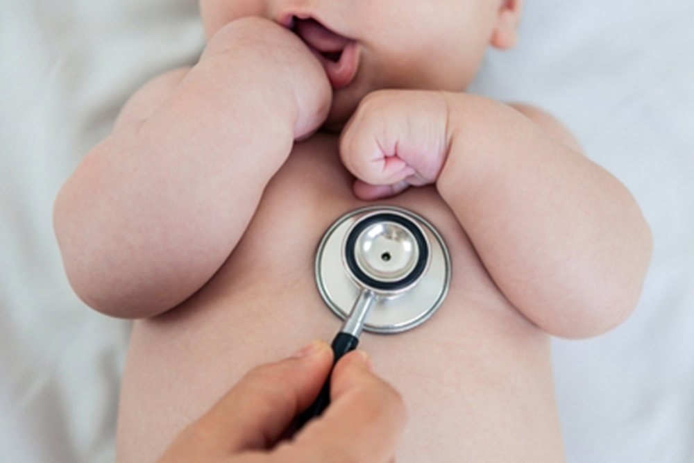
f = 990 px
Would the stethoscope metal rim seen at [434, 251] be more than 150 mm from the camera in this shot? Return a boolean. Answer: true
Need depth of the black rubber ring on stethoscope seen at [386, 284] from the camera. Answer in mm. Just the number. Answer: 315
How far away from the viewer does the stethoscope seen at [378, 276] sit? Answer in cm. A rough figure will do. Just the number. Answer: 32
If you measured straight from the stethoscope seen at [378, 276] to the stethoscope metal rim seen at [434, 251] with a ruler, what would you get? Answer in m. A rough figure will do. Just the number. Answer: 0.03
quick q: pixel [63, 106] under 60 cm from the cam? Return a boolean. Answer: true
